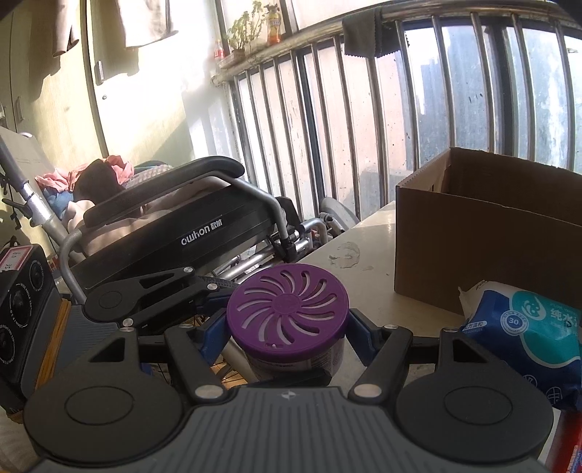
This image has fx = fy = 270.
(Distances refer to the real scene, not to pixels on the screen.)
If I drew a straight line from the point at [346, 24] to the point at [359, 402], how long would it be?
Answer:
0.924 meters
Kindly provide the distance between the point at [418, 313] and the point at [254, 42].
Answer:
1.378 meters
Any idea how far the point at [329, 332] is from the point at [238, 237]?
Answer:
0.431 meters
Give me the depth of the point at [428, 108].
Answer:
0.657 meters
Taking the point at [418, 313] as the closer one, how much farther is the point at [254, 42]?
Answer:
0.821 meters
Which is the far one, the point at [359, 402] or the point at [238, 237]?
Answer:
the point at [238, 237]
